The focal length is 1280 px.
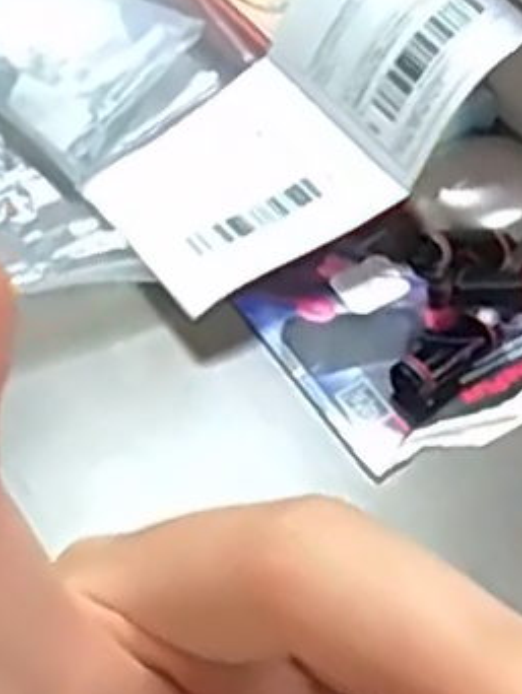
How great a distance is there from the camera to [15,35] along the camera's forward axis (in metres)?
0.566

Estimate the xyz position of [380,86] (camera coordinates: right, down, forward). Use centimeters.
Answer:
(4.9, -10.5, 51.6)

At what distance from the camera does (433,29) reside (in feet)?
1.654

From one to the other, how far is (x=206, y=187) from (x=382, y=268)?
0.079 metres

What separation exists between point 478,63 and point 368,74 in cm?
5.1

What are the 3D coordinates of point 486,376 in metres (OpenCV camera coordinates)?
(0.086, 0.011, 0.483)

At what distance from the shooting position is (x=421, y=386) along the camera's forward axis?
467mm

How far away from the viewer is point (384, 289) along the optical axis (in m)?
0.513

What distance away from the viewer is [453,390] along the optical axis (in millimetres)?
477

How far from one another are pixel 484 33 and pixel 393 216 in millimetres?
81

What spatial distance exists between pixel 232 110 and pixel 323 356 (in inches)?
4.93

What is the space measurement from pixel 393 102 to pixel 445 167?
0.111 ft

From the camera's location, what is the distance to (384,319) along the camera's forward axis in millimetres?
504

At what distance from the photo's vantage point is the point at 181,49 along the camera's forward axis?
0.561 m

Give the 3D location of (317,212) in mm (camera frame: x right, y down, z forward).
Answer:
(23, -54, 512)

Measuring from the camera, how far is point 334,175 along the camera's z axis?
0.520 m

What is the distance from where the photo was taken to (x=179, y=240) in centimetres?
50.9

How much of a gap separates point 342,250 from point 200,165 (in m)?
0.070
